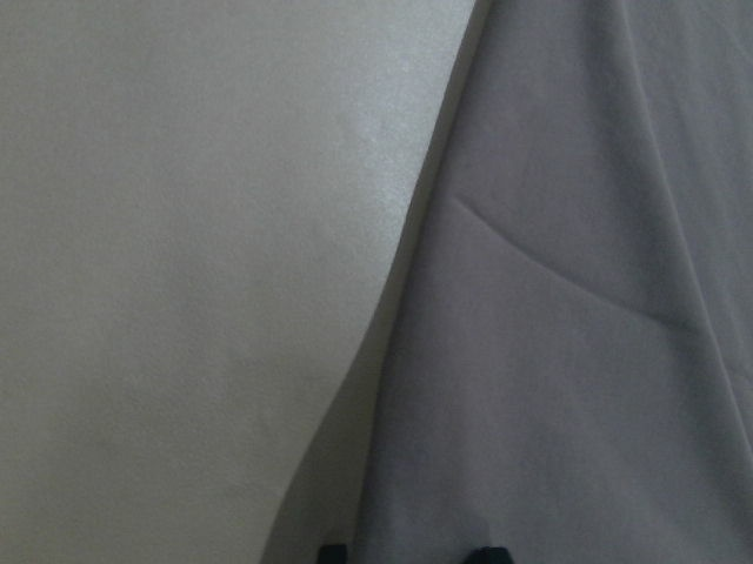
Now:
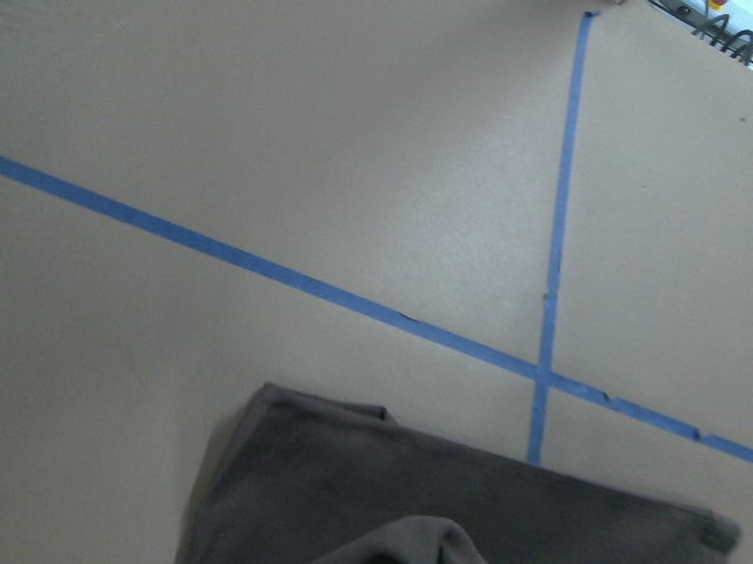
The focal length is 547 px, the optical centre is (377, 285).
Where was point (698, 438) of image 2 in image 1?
out of view
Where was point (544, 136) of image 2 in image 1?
out of view
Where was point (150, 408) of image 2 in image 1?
out of view
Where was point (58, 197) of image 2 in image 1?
out of view
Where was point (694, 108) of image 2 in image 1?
out of view
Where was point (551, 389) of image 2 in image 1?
out of view
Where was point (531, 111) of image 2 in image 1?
out of view
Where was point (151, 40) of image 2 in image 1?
out of view
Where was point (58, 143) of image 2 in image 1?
out of view
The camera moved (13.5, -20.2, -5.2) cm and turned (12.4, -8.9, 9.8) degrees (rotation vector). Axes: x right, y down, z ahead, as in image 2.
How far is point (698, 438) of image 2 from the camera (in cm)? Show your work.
Match in image 1: out of view, so can't triangulate
Depth by eye: about 37.8 cm
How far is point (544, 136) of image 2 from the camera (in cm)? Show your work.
Match in image 1: out of view, so can't triangulate
Depth by eye: about 42.6 cm
